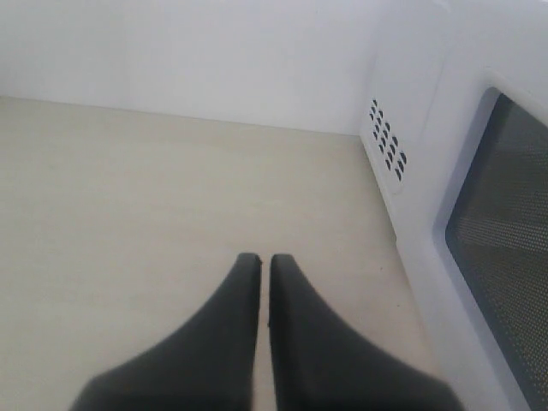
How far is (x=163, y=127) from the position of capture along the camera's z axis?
0.644m

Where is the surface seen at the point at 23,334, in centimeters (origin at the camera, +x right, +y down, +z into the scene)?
(-18.6, 11.0, 31.8)

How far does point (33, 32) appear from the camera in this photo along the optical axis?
0.608 meters

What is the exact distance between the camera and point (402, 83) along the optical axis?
0.470 meters

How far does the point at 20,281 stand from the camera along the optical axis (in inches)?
14.24

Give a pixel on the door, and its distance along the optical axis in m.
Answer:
(505,248), 0.276 m

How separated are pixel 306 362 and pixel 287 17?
57.9 centimetres

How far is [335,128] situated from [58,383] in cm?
50.9

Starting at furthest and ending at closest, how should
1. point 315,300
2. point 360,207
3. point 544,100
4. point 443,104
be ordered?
point 360,207
point 443,104
point 544,100
point 315,300

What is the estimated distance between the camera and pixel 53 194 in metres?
0.472

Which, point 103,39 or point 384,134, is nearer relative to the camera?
point 384,134

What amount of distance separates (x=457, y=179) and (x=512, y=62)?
0.329 feet

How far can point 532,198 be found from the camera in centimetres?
25.6

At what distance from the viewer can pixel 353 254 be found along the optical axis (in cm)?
42.9

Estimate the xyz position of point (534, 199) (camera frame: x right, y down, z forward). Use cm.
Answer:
(15.7, 0.7, 25.5)

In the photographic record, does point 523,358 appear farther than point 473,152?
No

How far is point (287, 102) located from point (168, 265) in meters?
0.351

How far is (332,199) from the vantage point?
51.4 centimetres
